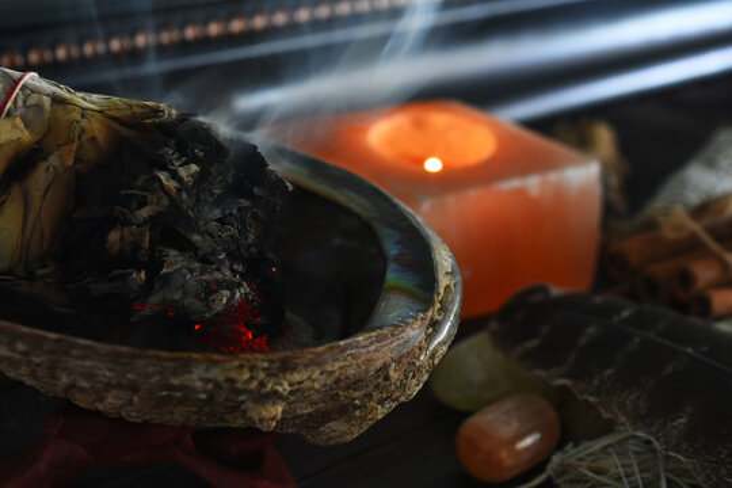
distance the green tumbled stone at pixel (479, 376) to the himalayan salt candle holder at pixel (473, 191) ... 5.3 cm
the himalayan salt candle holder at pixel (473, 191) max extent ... 10.0 cm
